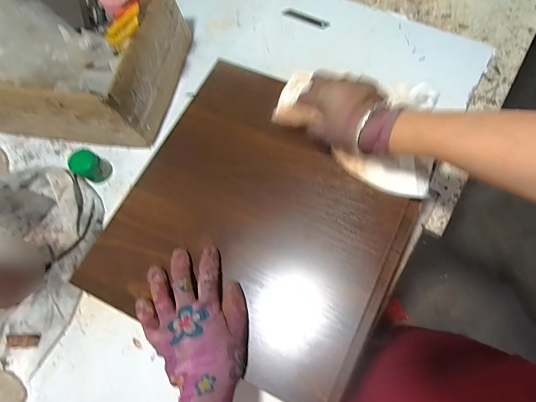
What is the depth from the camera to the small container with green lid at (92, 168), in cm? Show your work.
Opposite edges: (70, 155), (108, 178)
True span across the view ~ 7.1 cm
Apparent span = sqrt((108 - 70)**2 + (178 - 155)**2) = 44 px
Focal length ~ 320 px
Distance from the camera = focal length * true span / apparent span = 320 * 7.1 / 44 = 51.6 cm
